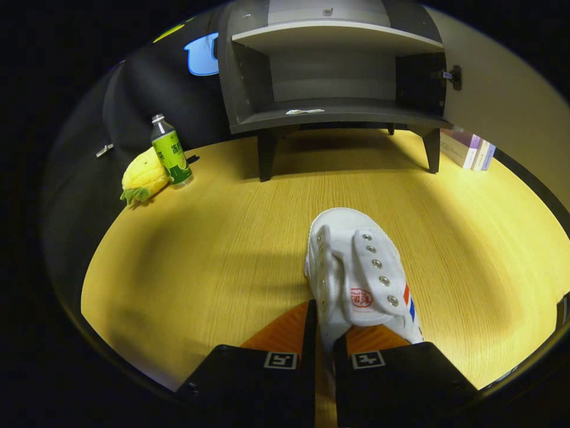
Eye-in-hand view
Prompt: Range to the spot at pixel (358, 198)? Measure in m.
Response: 0.252 m.

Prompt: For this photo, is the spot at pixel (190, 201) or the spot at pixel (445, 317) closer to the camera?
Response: The spot at pixel (445, 317).

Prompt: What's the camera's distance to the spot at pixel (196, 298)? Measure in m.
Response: 0.186 m.

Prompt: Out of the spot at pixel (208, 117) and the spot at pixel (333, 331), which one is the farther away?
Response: The spot at pixel (208, 117).

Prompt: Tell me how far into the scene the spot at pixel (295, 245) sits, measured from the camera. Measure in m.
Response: 0.215 m.

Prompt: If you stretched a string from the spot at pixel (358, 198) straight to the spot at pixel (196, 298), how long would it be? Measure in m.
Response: 0.251 m.

